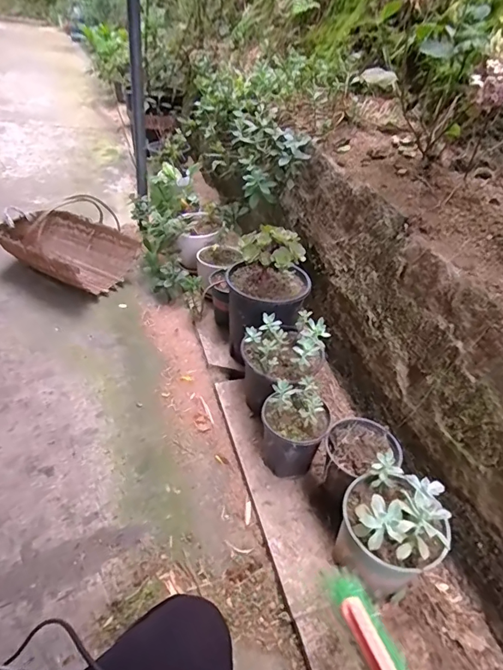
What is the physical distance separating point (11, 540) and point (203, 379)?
628 mm

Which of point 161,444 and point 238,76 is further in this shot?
point 238,76

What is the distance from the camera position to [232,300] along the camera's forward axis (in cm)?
129.4

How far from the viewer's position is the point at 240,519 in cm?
98.8

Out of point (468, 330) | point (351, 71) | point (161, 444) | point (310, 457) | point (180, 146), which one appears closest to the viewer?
point (468, 330)

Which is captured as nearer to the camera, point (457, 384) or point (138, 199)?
point (457, 384)

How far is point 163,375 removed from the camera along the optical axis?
1.355 meters

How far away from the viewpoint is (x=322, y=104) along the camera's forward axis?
1.598 m

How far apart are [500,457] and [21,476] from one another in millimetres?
1024

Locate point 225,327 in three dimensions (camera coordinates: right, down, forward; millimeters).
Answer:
(-88, -27, 1471)

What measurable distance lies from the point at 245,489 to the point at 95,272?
1248 millimetres

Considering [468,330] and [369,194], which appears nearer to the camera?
[468,330]

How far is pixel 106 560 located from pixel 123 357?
68.7cm

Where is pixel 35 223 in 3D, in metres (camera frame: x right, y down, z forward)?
(-0.937, -0.484, 1.887)

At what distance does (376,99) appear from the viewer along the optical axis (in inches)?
61.48

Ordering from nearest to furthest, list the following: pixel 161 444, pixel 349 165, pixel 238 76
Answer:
pixel 161 444, pixel 349 165, pixel 238 76

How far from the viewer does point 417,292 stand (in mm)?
999

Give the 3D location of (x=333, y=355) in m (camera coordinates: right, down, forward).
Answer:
(0.254, 0.065, 1.352)

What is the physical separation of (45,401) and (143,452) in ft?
1.134

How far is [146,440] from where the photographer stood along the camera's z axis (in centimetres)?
116.0

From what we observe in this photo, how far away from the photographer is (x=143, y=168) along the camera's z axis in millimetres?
2166

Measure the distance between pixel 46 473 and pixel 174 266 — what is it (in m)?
0.941

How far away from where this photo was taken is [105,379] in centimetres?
133.4
